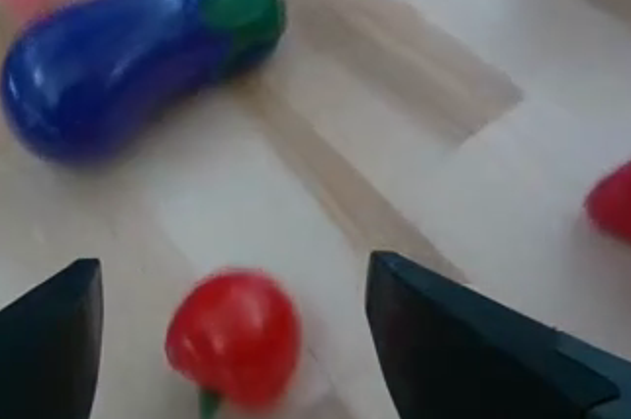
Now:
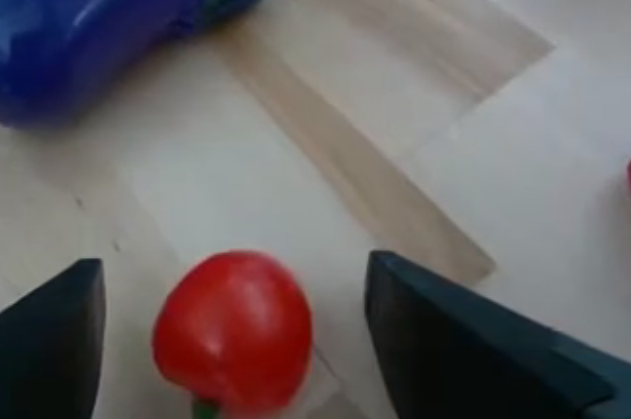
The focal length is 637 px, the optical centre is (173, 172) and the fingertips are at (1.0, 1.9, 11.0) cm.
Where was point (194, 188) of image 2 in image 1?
[211, 216]
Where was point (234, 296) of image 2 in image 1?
[236, 304]
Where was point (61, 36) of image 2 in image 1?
[101, 88]
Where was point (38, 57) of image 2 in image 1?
[81, 106]
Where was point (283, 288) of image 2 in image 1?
[280, 298]
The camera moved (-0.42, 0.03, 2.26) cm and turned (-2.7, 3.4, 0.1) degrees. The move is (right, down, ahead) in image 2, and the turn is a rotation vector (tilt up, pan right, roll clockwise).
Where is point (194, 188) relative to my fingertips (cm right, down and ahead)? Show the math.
Match in image 1: (211, 216)
Lens distortion: small
Without the rotation = (211, 216) rotated by (2.7, -3.4, -0.1) degrees = (173, 186)
Disparity in x = 173 − 194 = -21 px
Pixels from centre = 173 − 173 = 0 px
Depth = (focal length × move right − pixels from centre × move ahead) / disparity = (637 × (-0.42) − 0 × 2.26) / (-21) = (-267.54 − 0) / (-21) = -267.54 / (-21) = 12.7 cm
Right of the camera = (x − centre x) × depth / focal length = (194 − 173) × 12.7 / 637 = 0.4 cm
Down from the camera = (y − centre y) × depth / focal length = (188 − 172) × 12.7 / 637 = 0.3 cm
From the fingertips = (right, down, depth) − fingertips = (0.4, 0.3, 12.7) − (1.0, 1.9, 11.0) = (-0.6, -1.6, 1.7) cm
Between the fingers? no
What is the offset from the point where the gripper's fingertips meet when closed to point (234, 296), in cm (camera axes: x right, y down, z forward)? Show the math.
Match in image 1: (236, 304)
Lens distortion: small
Without the rotation = (236, 304) rotated by (2.7, -3.4, -0.1) degrees = (198, 272)
Disparity in x = 198 − 234 = -36 px
Pixels from centre = 198 − 173 = 25 px
Depth = (focal length × move right − pixels from centre × move ahead) / disparity = (637 × (-0.42) − 25 × 2.26) / (-36) = (-267.54 − 56.5) / (-36) = -324.04 / (-36) = 9.0 cm
Right of the camera = (x − centre x) × depth / focal length = (234 − 173) × 9.0 / 637 = 0.9 cm
Down from the camera = (y − centre y) × depth / focal length = (296 − 172) × 9.0 / 637 = 1.8 cm
From the fingertips = (right, down, depth) − fingertips = (0.9, 1.8, 9.0) − (1.0, 1.9, 11.0) = (-0.1, -0.1, -2.0) cm
Between the fingers? yes
